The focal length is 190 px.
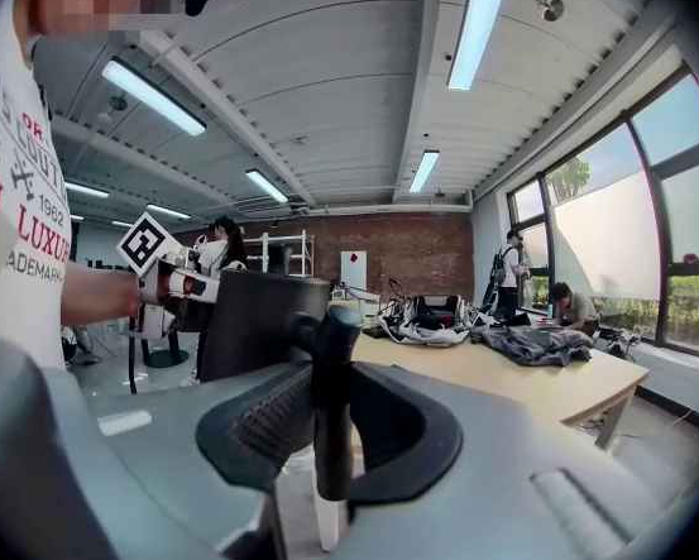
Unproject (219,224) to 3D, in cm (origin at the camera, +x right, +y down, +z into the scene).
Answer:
(-112.7, -47.9, 139.7)

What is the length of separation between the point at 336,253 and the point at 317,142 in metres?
2.490

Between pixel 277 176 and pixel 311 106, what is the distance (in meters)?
1.759

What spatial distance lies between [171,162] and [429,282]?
5505 mm

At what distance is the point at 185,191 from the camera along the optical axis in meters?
3.049

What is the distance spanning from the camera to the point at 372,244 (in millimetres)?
4262

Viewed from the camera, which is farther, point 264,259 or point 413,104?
point 264,259

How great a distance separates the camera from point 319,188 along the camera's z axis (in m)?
3.721

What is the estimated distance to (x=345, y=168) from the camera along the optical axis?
2.964 metres

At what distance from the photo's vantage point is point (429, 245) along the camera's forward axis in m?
4.124

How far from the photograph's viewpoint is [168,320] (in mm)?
184

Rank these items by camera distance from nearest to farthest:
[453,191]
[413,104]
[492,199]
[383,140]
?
1. [413,104]
2. [383,140]
3. [492,199]
4. [453,191]

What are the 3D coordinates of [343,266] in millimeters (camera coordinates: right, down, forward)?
(-127, -283, 3873)

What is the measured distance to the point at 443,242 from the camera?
160.84 inches

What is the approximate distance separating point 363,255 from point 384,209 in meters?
1.174

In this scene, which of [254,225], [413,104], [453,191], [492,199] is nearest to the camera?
[413,104]

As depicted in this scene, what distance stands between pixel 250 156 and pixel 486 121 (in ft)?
10.773

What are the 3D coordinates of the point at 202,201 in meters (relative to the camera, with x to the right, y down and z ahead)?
(-3.594, -1.919, 3.695)

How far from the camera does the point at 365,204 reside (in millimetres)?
4245

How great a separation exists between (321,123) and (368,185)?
1.837 meters

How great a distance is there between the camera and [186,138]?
1.626m

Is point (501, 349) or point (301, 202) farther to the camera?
point (301, 202)

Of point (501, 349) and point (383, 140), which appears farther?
point (383, 140)
